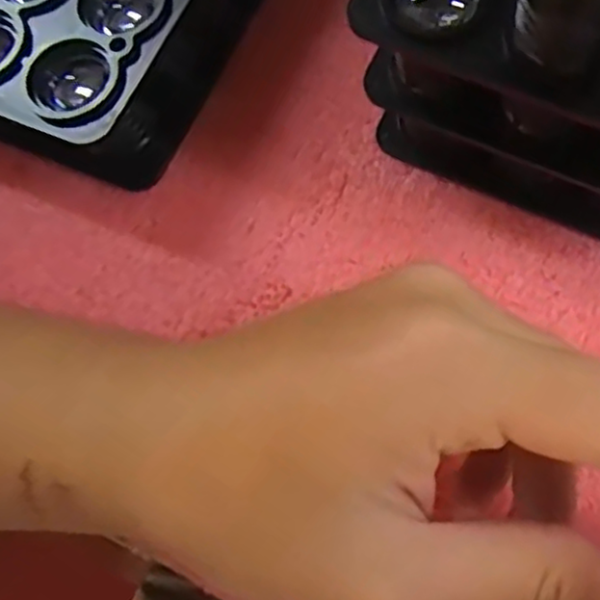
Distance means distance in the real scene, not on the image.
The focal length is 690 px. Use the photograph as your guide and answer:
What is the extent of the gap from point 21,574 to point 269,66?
81.0cm

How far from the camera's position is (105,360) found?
0.18 meters

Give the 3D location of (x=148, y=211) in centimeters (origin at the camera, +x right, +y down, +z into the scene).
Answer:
(-4.8, -3.0, 23.3)

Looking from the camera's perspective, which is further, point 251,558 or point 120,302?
point 120,302

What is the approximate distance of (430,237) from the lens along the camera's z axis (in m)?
0.21

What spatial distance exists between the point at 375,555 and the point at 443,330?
43mm

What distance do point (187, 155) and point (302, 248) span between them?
5.1cm

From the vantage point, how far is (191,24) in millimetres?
210

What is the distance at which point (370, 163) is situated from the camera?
0.22 m

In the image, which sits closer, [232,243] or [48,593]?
[232,243]

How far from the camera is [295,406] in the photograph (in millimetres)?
140

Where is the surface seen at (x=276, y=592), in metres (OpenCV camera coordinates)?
(-0.003, 0.054, 0.145)

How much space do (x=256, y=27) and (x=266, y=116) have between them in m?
0.04

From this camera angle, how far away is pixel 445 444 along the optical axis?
126mm

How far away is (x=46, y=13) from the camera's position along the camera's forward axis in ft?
0.69

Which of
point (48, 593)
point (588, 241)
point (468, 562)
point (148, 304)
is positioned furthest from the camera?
point (48, 593)

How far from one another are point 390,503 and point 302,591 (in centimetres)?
2.3

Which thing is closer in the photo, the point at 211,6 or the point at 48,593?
the point at 211,6

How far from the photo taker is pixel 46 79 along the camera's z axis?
8.11 inches

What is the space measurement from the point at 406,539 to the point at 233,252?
0.11 metres

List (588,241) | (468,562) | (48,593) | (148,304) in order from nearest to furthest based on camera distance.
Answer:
(468,562)
(588,241)
(148,304)
(48,593)

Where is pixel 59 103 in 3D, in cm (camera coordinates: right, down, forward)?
(-6.8, -5.7, 20.6)

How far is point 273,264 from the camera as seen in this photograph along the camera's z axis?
22.1 cm
